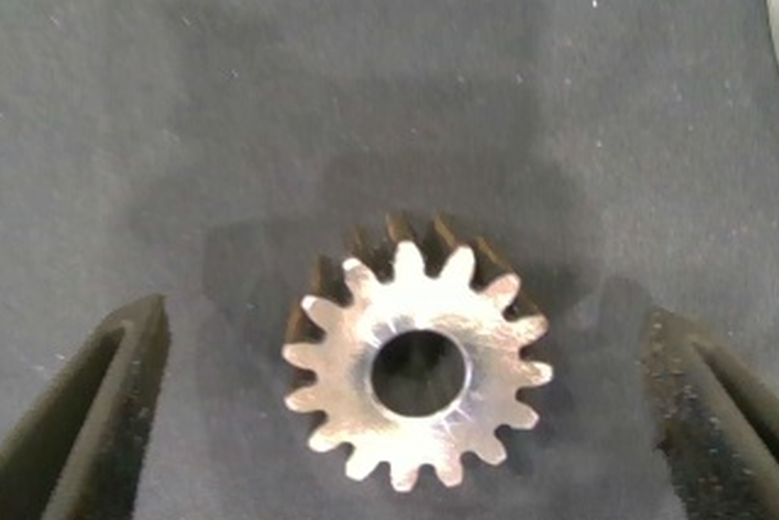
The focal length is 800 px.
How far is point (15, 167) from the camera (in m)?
0.137
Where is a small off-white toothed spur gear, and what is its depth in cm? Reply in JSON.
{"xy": [389, 306], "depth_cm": 11.9}
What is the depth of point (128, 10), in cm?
12.8
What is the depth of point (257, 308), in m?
0.147
